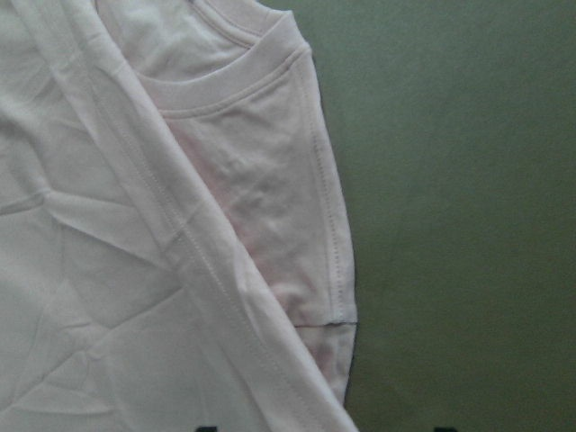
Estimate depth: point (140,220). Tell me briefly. It's 22.6 cm away.
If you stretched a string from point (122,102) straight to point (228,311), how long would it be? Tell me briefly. Roughly 12.9 cm.
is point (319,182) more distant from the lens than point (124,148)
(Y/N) N
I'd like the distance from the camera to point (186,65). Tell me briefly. 22.6 cm or so.
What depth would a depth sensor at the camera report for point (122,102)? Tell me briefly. The camera is 23.1 cm from point (122,102).
